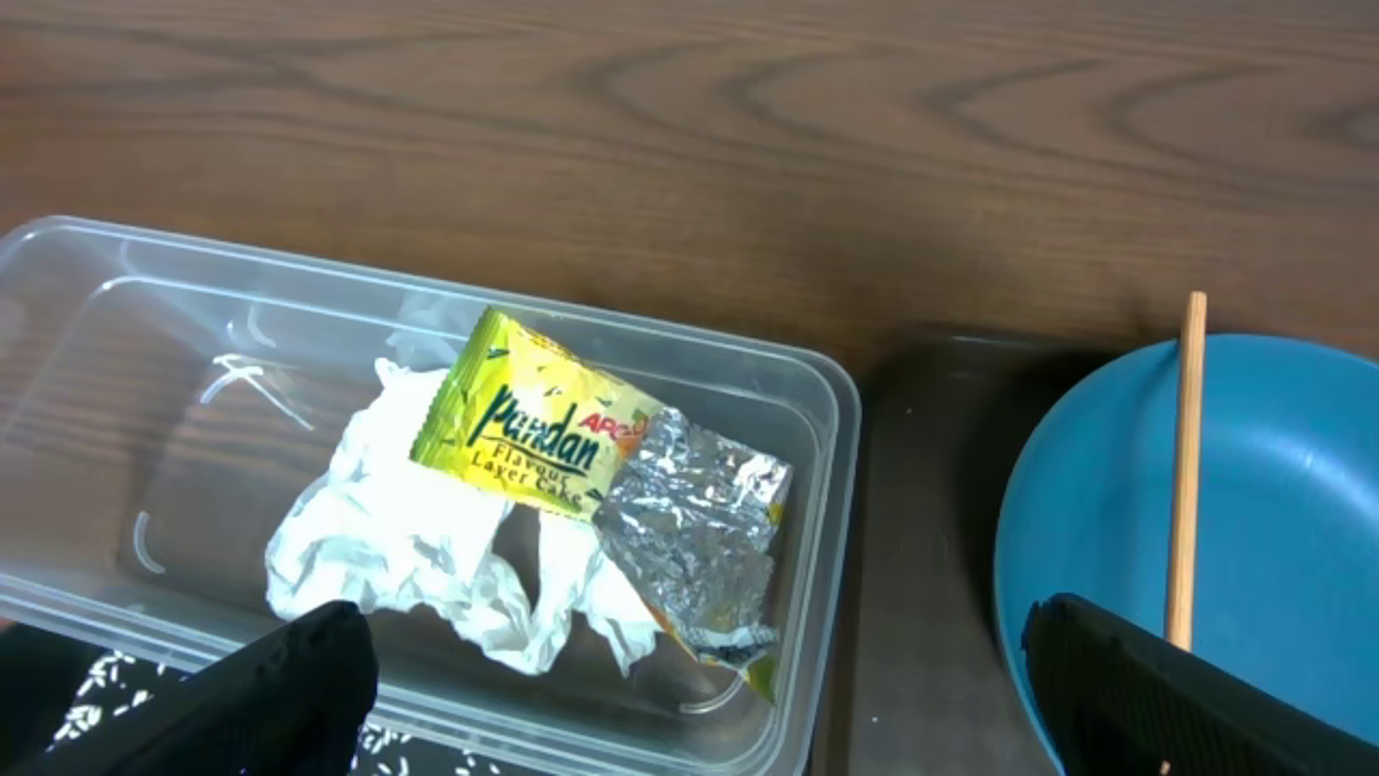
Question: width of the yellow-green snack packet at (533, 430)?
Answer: 6.4 centimetres

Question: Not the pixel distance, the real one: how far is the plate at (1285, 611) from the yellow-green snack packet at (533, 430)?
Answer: 29.5 centimetres

